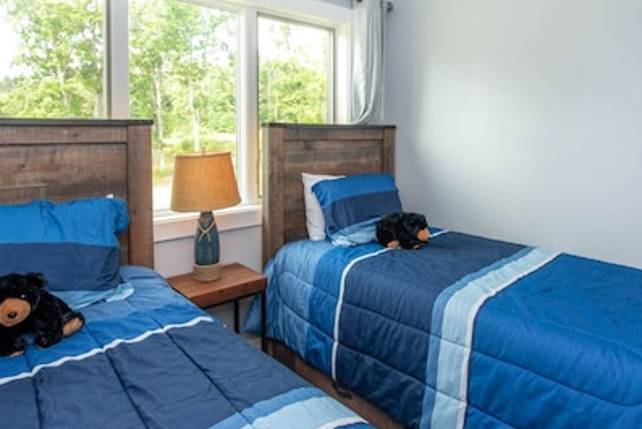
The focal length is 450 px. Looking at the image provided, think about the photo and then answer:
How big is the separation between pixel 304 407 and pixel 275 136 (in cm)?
176

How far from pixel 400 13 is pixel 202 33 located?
1477 millimetres

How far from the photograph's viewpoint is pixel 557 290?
1782 millimetres

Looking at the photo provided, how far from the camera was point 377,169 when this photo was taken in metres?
3.20

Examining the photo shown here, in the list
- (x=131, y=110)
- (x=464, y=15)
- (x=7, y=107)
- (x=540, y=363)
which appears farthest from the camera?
(x=464, y=15)

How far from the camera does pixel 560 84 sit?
2412 mm

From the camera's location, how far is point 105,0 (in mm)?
2080

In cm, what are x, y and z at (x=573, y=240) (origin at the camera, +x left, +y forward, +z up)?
(-138, 249, -13)

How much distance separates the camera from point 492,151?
9.05 ft

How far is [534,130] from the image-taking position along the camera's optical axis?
255 centimetres

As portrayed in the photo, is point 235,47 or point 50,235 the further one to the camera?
point 235,47

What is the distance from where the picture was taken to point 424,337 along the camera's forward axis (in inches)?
68.0

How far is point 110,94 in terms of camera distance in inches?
83.3

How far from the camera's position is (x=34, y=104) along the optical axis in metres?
1.94

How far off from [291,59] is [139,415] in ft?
7.88

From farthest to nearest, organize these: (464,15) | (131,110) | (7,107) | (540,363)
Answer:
(464,15) > (131,110) > (7,107) > (540,363)

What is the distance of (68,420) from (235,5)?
2248 millimetres

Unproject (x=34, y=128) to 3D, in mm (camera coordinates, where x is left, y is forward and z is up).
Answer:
(1154, 1786, 351)

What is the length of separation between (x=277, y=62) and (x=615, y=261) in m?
2.22

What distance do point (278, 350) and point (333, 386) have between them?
44 centimetres

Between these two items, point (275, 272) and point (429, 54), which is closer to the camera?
point (275, 272)

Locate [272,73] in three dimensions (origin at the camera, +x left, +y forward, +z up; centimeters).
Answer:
(31, 281, 91)
